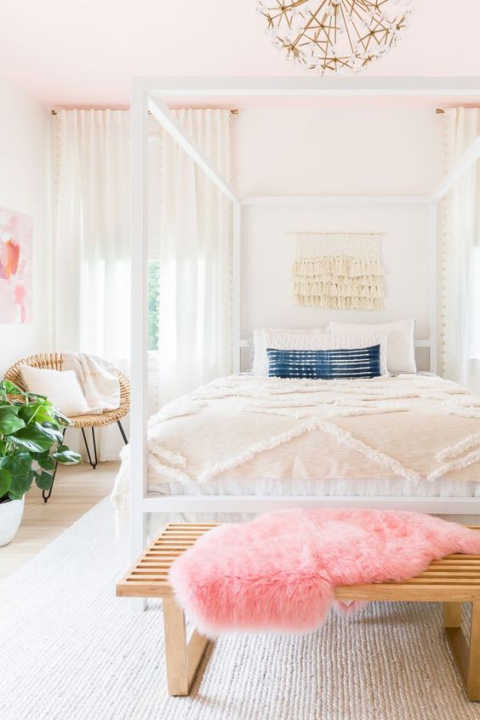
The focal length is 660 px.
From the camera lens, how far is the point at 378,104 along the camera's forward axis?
4.55m

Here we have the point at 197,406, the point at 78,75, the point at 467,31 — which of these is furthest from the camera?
the point at 78,75

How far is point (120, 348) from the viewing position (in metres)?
4.73

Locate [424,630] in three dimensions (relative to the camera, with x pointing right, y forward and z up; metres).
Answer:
(0.59, 2.13, -0.87)

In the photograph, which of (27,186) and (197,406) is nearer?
(197,406)

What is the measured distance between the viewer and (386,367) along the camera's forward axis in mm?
4156

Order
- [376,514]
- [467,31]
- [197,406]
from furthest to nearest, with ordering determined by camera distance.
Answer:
[467,31] > [197,406] > [376,514]

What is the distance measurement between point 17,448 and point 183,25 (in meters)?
2.24

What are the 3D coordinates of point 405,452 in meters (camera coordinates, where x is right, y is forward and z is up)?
(0.56, 2.25, -0.31)

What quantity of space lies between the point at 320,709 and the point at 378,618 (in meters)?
0.58

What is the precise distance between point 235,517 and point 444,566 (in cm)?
77

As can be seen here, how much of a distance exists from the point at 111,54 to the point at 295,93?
1915 mm

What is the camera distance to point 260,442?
2293 millimetres

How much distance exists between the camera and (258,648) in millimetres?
2016

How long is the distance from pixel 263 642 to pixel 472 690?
2.06 ft

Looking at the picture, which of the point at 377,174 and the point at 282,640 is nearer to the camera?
the point at 282,640

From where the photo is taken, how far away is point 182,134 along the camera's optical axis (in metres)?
2.97

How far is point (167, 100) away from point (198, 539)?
3396mm

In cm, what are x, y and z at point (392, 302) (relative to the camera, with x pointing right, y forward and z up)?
(107, 466, 40)

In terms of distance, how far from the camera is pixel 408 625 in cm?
216

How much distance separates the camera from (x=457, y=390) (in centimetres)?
306

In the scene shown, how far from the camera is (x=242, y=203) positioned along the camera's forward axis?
462cm

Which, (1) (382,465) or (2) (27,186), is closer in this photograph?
(1) (382,465)
